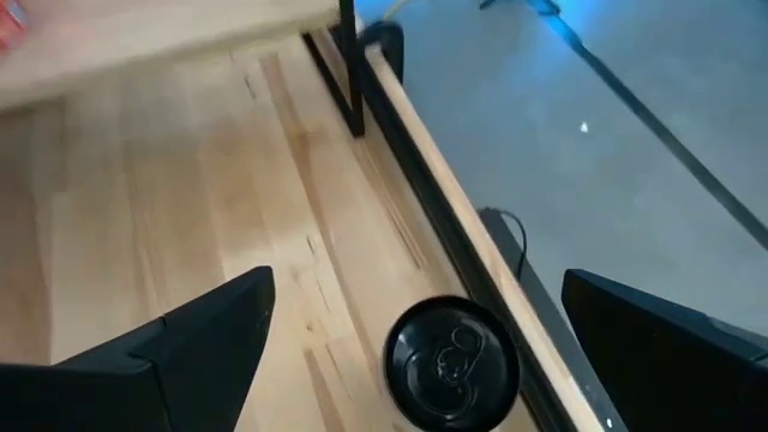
How much should the end effector move right or left, up or down, and forward or back to get to the red-and-white can located at (12, 40)? A rough figure will do.
Answer:
Left 25 cm, up 7 cm, forward 17 cm
